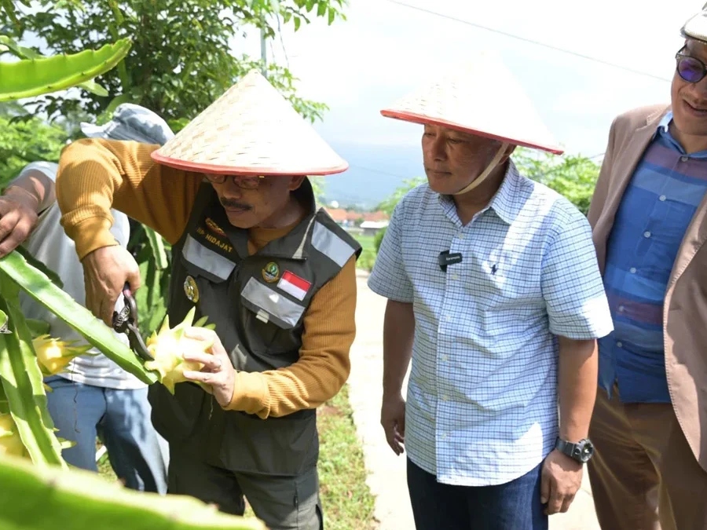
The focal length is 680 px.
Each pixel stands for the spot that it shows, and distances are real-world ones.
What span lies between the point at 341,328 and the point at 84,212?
2.15ft

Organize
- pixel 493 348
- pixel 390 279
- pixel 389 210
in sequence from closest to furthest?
pixel 493 348 → pixel 390 279 → pixel 389 210

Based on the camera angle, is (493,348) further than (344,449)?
No

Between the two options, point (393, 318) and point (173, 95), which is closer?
point (393, 318)

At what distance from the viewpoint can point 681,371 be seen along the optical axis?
1.80 meters

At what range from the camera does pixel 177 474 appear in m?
1.90

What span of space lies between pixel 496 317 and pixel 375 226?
23.5m

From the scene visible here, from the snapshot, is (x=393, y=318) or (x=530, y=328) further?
(x=393, y=318)

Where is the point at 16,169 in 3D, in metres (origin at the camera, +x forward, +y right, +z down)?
(2.63, -1.30, -0.37)

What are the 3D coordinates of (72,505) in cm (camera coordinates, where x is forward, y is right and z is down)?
(36, -15, 13)

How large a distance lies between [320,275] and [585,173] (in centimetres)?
908

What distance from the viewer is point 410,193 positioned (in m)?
1.99

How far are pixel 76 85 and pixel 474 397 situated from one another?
1.17 m

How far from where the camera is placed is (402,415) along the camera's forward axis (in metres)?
2.14

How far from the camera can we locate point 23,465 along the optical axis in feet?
1.16

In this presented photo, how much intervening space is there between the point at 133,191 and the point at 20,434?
0.81 m

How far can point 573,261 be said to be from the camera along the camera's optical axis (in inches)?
64.8

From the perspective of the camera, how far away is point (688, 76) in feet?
5.83

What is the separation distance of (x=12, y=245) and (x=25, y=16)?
2.16 m

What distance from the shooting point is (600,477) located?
7.41ft

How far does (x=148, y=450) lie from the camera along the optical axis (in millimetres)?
2239

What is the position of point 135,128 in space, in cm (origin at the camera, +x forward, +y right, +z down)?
(207, -66, -42)

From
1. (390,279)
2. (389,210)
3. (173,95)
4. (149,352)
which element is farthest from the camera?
(389,210)
